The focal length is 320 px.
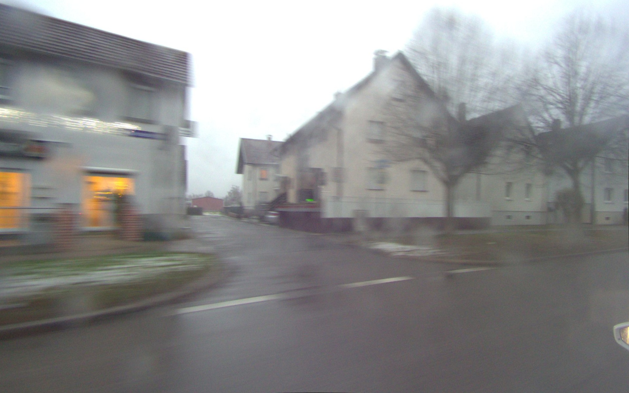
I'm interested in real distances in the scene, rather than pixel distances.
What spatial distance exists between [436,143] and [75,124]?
13.6m

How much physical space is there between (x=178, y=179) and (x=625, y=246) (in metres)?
18.2

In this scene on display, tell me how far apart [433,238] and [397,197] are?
248 inches

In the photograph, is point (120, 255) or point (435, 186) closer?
point (120, 255)

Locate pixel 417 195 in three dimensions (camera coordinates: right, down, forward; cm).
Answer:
(656, -19, 2107)

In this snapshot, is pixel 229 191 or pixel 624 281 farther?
pixel 229 191

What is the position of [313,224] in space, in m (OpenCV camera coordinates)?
(-0.18, 1.20, 15.95)

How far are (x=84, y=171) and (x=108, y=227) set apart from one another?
7.21 ft

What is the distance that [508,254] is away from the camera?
9.26 meters

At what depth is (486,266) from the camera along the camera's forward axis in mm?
9066

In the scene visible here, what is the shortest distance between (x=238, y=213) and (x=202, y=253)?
30.7 meters

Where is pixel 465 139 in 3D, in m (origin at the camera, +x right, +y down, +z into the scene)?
(5.85, -2.24, 12.70)

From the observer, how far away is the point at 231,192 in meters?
55.4

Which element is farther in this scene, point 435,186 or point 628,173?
point 628,173

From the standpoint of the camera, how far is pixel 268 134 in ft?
150

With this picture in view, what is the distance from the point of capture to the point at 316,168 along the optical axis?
23.2 metres

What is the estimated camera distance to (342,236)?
41.6 ft

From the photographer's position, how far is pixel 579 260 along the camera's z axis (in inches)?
348

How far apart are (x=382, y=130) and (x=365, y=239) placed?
35.1ft

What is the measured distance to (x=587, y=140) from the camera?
53.7ft

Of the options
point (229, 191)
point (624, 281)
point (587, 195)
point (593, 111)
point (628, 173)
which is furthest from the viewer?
point (229, 191)

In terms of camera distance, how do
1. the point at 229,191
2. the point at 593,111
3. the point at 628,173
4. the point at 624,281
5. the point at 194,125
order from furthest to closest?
the point at 229,191 > the point at 628,173 > the point at 593,111 > the point at 194,125 > the point at 624,281

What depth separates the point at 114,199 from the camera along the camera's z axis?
1178 centimetres
